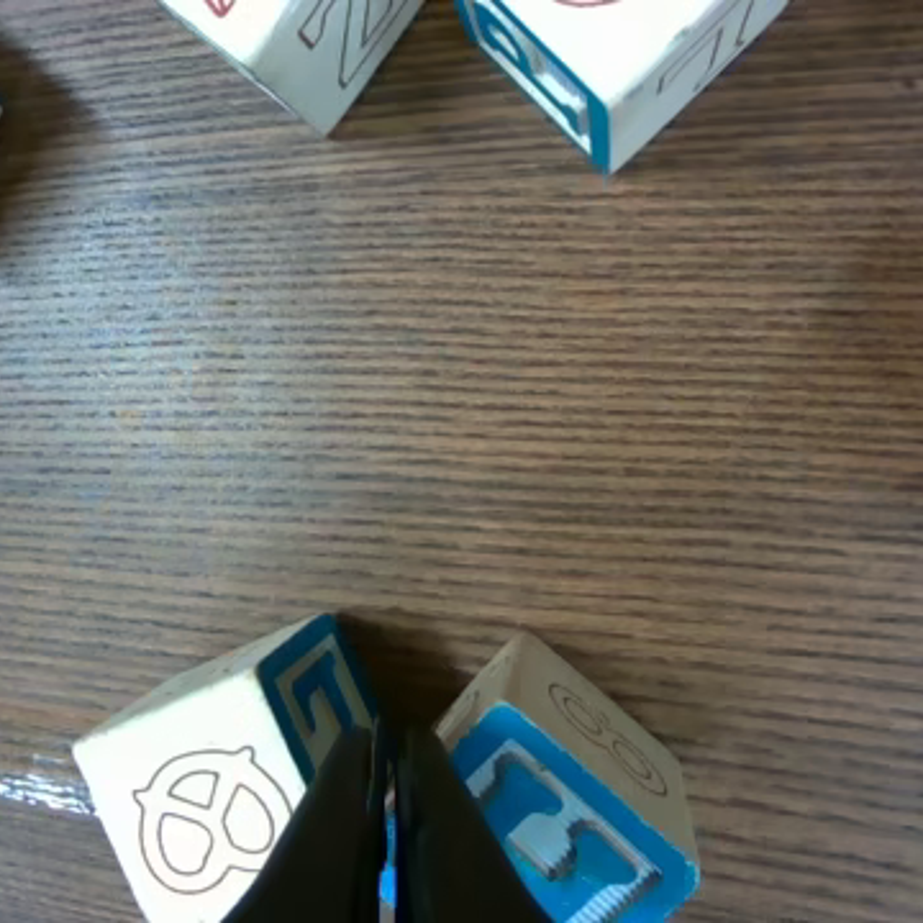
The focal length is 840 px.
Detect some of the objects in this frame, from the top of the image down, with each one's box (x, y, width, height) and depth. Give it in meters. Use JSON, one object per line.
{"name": "white letter block", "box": [456, 0, 331, 172], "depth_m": 0.086}
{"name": "white letter block", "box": [74, 615, 303, 308], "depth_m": 0.105}
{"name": "white letter block", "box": [438, 633, 259, 290], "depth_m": 0.094}

